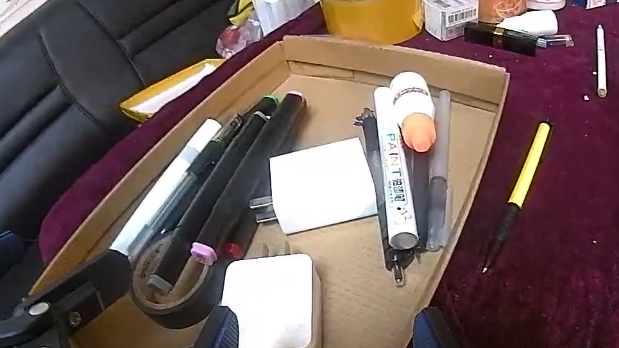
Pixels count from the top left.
Prompt: A robot must reject the incorrect claim about distance to the camera. Which does it reject: the yellow tape roll is nearer or the white charger block at (321, 184) is nearer?
[a] the yellow tape roll is nearer
[b] the white charger block is nearer
Response: [a] the yellow tape roll is nearer

Prompt: Which side of the photo, bottom or top, should a crop start from so that the yellow tape roll disappears before the white charger block at (321, 184)?
[a] bottom
[b] top
Response: [b] top

